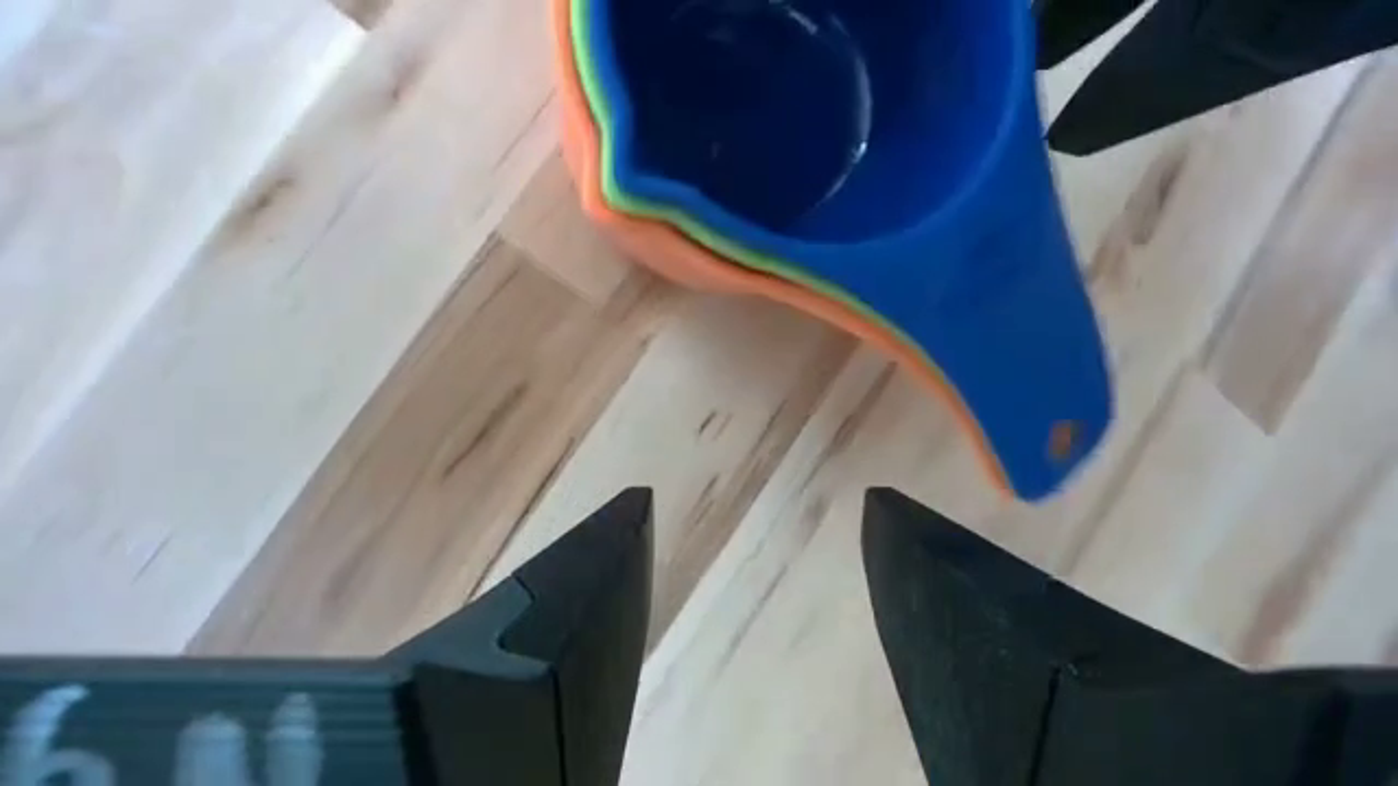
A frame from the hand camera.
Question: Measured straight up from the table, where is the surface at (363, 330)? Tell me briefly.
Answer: It's 0.000 m up.

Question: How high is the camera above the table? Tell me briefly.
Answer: It's 0.168 m up.

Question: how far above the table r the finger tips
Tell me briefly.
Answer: The tips are 0.067 m up.

